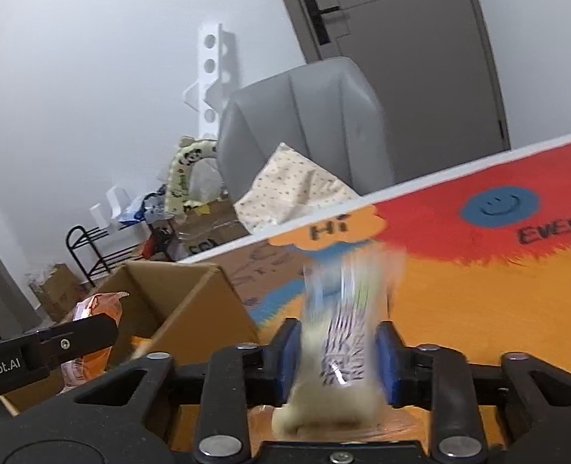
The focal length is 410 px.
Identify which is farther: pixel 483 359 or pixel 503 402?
pixel 483 359

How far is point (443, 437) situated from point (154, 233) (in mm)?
2234

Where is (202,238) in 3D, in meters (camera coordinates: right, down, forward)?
(-0.395, 0.028, 1.930)

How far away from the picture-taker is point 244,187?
44.35 inches

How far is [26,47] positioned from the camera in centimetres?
185.2

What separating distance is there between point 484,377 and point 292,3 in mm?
1957

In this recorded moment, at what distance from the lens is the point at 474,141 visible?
1930mm

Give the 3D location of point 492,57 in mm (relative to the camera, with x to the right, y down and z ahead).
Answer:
(992, -866, 1688)

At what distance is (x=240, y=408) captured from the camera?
7.0cm

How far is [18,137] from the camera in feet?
6.939

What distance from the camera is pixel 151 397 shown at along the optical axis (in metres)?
0.074

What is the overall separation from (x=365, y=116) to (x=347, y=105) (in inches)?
2.76

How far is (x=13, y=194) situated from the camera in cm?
230.5

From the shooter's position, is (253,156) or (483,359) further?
(253,156)

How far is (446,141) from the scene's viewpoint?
1.951 meters

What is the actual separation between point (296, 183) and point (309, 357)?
37.96 inches

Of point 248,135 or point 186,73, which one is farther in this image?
point 186,73
